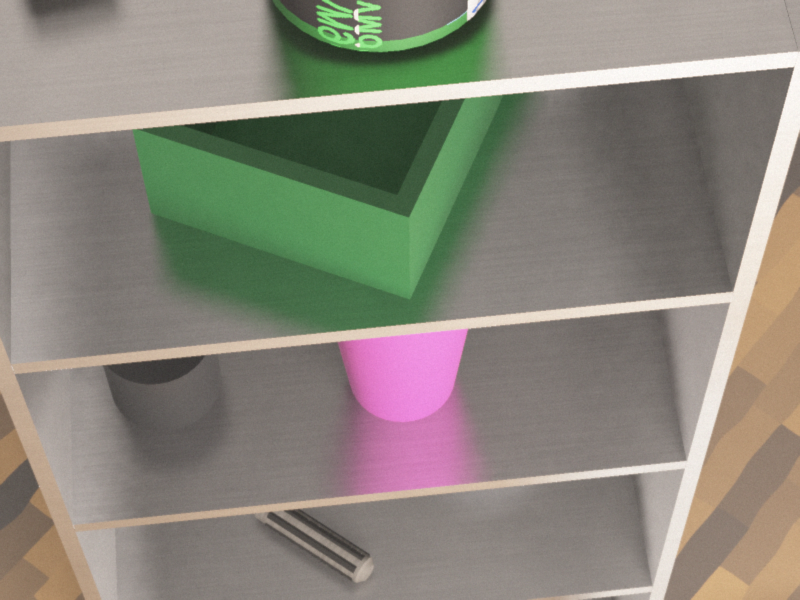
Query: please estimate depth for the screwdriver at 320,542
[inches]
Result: 38.2
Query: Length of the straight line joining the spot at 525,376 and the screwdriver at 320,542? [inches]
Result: 6.6
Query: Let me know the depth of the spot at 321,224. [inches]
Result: 27.6
